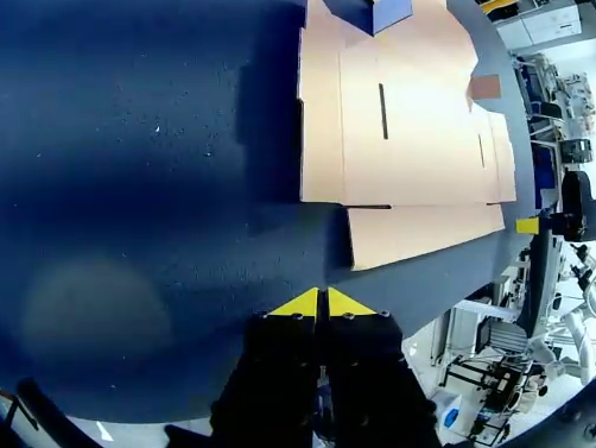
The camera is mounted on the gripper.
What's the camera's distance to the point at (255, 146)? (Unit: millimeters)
119 mm
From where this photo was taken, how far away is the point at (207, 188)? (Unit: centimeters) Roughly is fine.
11 cm
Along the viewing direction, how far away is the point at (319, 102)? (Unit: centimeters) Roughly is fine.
12 cm
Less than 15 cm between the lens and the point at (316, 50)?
yes
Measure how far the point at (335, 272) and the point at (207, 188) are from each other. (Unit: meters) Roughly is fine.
0.09 m
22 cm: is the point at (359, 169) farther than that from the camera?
no
